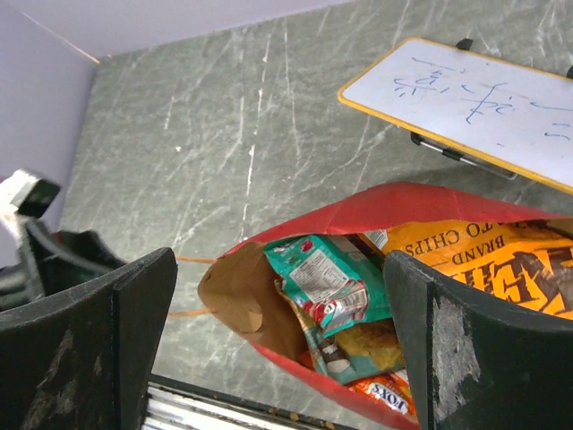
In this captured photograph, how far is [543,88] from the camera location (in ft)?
1.451

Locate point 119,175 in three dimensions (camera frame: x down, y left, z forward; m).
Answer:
(-0.083, 0.386, 0.778)

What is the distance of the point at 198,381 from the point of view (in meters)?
0.591

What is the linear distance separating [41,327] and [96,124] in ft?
3.030

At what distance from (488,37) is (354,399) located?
548mm

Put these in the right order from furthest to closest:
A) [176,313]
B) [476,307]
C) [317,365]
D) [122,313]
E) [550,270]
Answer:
[176,313], [317,365], [550,270], [122,313], [476,307]

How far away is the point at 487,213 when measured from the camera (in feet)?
0.879

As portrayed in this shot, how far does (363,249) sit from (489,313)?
1.245 feet

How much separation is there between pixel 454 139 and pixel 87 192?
2.558 ft

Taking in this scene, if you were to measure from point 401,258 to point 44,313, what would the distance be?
11.0 centimetres

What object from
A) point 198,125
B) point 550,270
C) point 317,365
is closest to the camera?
point 550,270

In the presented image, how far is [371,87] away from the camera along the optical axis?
461 mm

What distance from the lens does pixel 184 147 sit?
72.0 centimetres

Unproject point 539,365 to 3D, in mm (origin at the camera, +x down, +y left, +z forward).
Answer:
(25, -41, 58)

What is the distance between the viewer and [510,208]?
0.273m

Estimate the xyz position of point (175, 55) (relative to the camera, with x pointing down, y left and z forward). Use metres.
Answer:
(-0.357, 0.266, 0.794)

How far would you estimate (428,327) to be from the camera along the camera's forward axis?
101mm

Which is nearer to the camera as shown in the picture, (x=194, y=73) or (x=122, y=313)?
(x=122, y=313)

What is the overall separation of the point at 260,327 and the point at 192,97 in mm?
564

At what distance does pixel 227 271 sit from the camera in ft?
1.274

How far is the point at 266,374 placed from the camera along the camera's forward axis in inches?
21.57

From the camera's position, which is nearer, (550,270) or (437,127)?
(550,270)

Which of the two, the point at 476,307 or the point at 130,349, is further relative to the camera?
the point at 130,349
